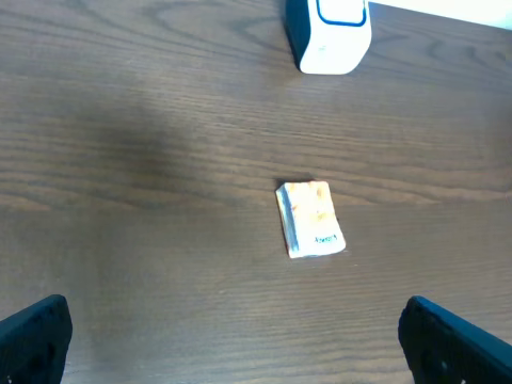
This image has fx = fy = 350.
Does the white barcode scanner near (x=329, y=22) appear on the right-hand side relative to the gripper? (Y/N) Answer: Y
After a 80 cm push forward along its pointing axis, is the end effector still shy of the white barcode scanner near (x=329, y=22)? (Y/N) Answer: N
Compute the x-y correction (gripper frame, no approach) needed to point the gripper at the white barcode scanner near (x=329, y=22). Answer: 11.0 cm right; 7.3 cm up
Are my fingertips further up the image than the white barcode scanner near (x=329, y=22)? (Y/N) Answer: N
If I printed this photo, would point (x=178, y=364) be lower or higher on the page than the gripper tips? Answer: lower
